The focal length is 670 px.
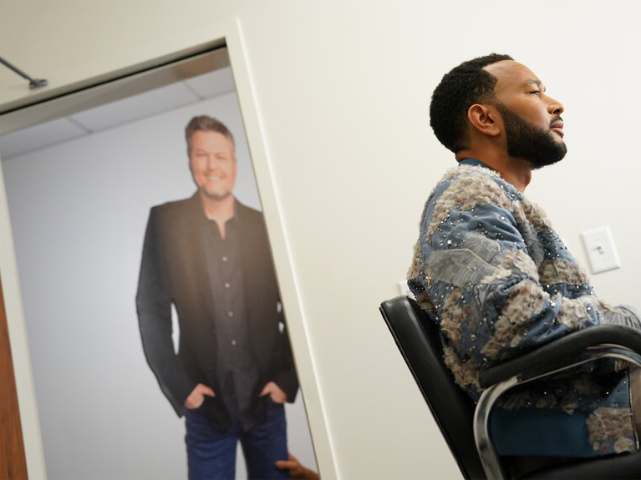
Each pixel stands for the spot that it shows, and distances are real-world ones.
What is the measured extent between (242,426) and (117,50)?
220 cm

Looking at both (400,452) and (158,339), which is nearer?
(400,452)

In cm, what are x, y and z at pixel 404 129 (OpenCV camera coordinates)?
(28, -36, 219)

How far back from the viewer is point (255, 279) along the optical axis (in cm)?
390

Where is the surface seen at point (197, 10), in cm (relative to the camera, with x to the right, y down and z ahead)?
(-44, -83, 244)

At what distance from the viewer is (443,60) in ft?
7.19

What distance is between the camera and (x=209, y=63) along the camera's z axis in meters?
2.49

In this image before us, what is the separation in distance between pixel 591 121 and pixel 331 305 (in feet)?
3.28

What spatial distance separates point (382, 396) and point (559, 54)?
48.0 inches

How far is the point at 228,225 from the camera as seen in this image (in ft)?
13.2

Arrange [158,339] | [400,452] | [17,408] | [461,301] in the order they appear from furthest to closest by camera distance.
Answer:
[158,339] → [17,408] → [400,452] → [461,301]

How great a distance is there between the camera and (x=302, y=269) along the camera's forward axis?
7.23ft

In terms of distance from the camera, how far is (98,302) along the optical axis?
4.13 meters

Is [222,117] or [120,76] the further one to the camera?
[222,117]

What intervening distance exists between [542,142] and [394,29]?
102cm

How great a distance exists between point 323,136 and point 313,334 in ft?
2.15

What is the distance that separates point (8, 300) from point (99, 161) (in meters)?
1.95

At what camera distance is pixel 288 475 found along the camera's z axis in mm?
3712

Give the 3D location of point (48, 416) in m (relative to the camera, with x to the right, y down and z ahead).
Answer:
(-1.64, 1.06, 4.09)

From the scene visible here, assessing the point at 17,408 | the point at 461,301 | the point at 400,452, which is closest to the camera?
the point at 461,301

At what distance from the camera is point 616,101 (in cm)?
208

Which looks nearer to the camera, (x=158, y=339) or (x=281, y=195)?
(x=281, y=195)

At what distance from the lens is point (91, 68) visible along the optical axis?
2483mm
